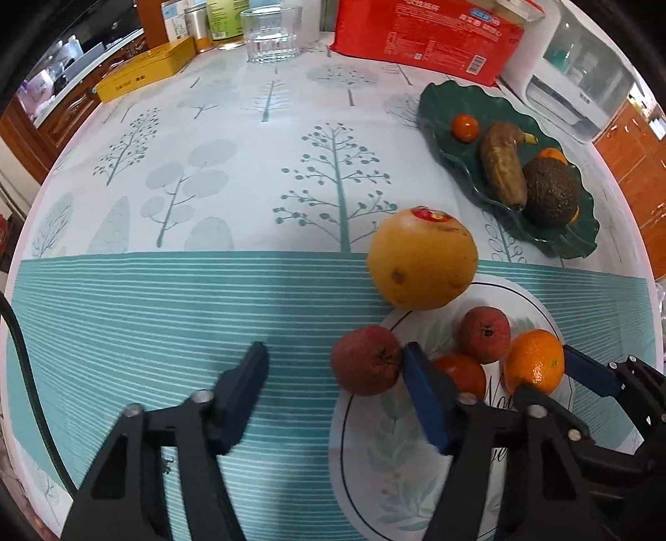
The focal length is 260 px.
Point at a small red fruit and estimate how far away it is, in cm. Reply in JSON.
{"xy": [366, 359], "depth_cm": 10.3}
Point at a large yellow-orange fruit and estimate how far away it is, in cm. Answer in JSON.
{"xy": [421, 254], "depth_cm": 10.3}
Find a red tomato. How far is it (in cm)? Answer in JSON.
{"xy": [468, 374], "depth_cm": 10.9}
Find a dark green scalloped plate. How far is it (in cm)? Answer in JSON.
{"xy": [445, 100], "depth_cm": 20.5}
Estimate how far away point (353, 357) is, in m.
0.10
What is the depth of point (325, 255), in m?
0.15
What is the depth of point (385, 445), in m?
0.12
